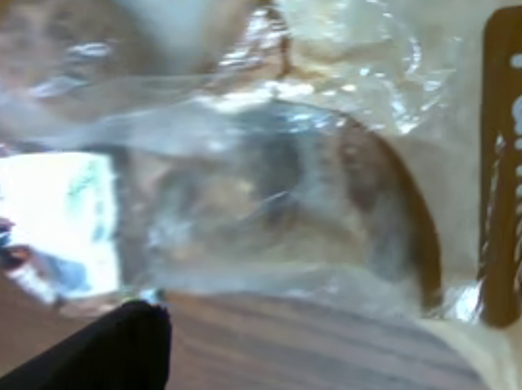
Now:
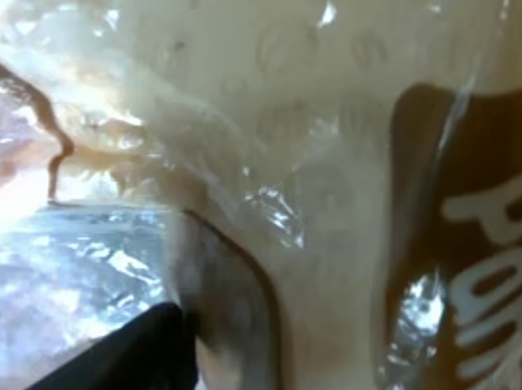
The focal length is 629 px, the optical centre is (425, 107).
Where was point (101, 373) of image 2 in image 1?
on the gripper
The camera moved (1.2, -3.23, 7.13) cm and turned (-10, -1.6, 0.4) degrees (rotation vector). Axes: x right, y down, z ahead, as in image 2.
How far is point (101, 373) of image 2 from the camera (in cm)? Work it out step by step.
Match in image 1: it moves with the camera, so can't triangulate
Estimated depth ≈ 6.9 cm
